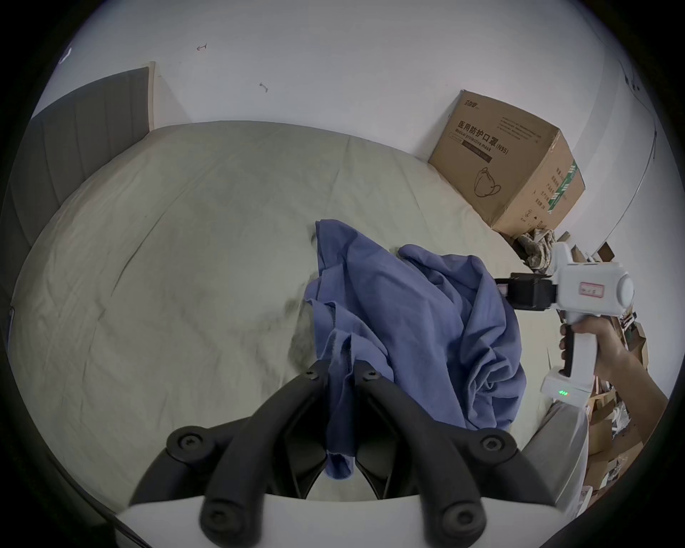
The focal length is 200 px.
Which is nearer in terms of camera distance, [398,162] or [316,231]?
[316,231]

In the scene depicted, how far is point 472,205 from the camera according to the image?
714mm

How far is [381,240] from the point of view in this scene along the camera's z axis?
1.081 feet

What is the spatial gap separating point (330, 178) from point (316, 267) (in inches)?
10.62

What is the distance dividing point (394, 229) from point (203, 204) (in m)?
0.338

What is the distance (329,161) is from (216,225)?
0.381 meters

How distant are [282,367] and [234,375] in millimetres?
46

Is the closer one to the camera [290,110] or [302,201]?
[302,201]

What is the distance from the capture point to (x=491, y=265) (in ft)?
1.392

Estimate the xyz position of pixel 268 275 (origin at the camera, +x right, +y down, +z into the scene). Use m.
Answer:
(-0.087, 0.002, 0.227)

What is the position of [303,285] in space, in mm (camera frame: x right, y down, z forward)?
(-46, 13, 232)

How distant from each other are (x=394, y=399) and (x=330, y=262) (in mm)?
206

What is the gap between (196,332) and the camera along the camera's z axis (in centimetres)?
16.0

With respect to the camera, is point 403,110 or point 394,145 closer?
point 403,110

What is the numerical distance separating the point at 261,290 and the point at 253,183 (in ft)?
0.808

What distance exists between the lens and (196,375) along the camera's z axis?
0.446 feet

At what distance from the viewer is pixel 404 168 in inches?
26.75

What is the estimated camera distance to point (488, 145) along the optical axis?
1.941ft

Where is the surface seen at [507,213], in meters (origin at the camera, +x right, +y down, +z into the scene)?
(0.621, -0.229, 0.575)

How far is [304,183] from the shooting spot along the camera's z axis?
384 mm

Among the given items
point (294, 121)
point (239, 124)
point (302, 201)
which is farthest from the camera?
point (294, 121)

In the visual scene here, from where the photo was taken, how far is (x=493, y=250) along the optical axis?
489mm

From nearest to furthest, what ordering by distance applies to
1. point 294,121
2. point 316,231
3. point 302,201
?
point 316,231 → point 302,201 → point 294,121
